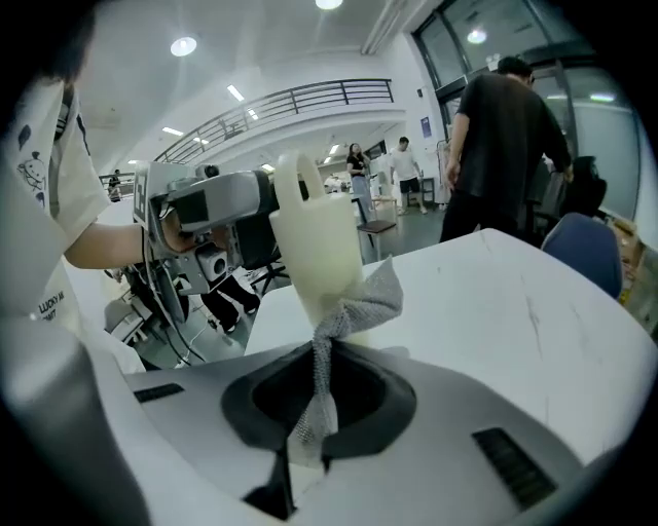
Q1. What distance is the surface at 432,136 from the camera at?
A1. ~237.2 centimetres

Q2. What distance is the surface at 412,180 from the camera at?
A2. ~325.4 centimetres

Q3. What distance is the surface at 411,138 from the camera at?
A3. ~298.4 centimetres

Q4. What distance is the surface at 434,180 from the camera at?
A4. ~292.3 centimetres

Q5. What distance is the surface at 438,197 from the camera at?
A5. ~301.1 centimetres

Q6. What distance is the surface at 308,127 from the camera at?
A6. ~286.3 centimetres

